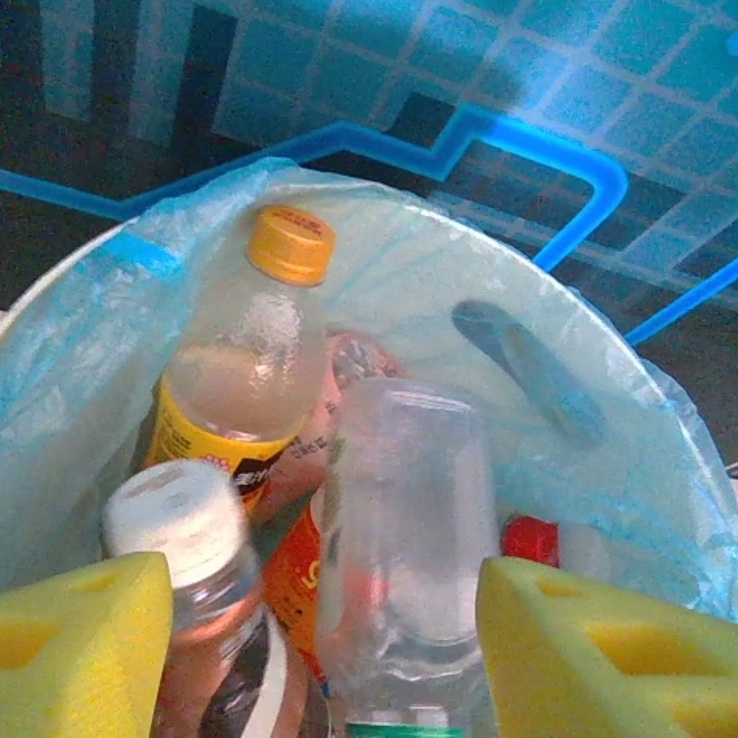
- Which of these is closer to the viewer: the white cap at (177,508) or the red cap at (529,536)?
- The white cap is the nearer one.
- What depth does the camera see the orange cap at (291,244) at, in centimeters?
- 20.9 cm or so.
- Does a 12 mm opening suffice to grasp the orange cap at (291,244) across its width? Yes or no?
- No
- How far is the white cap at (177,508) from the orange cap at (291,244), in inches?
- Roughly 4.0 in in a straight line.
